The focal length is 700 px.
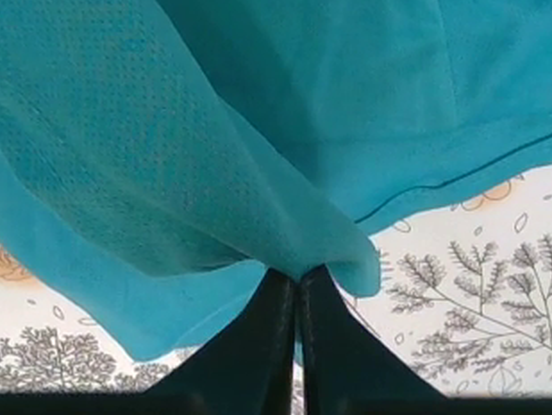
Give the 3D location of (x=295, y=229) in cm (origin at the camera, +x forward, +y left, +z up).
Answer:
(14.5, -0.4, -0.4)

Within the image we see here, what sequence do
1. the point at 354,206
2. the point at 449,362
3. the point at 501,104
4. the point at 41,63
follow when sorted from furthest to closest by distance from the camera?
1. the point at 449,362
2. the point at 354,206
3. the point at 501,104
4. the point at 41,63

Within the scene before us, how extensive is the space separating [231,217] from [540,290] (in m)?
0.21

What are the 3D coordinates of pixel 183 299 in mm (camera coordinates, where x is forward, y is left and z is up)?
(269, 35, -35)

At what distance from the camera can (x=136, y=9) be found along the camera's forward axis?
144 millimetres

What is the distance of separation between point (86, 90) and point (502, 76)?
0.13 m

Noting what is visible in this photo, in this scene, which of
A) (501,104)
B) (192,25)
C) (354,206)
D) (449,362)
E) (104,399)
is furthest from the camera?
(449,362)

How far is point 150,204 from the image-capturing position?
0.15 metres

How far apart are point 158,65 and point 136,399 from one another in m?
0.12

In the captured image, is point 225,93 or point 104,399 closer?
point 104,399

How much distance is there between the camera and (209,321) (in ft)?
0.91

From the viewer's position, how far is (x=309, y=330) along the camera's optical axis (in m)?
0.10

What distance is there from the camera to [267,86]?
21.1cm

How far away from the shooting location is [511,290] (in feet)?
0.99

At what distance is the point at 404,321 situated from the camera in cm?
30.6

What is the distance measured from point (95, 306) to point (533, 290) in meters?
0.18

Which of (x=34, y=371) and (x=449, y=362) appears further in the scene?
(x=449, y=362)

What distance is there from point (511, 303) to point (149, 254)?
20.2cm

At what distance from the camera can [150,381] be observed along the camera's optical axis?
1.011ft

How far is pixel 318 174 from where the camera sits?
0.24 m

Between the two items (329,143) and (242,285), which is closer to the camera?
(329,143)

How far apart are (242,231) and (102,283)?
13.1 centimetres

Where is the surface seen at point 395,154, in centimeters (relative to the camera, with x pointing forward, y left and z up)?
(23.5, -4.1, 1.8)
